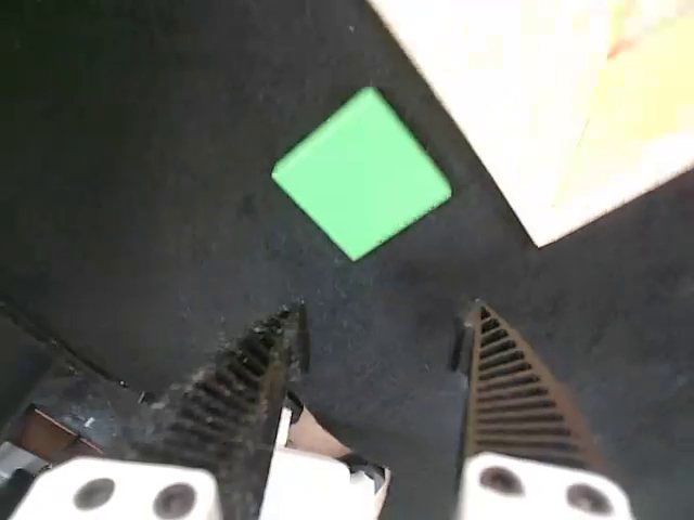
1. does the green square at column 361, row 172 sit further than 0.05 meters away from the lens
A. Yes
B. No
A
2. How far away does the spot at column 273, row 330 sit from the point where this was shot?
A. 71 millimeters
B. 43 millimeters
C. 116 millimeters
C
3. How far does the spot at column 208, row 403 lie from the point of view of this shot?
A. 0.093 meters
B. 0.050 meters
A
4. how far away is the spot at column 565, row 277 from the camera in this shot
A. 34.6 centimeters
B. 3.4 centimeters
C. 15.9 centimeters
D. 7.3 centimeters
C
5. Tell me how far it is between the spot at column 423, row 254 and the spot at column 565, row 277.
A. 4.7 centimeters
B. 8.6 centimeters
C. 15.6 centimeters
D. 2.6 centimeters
A
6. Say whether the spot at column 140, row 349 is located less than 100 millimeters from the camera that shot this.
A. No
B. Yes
A
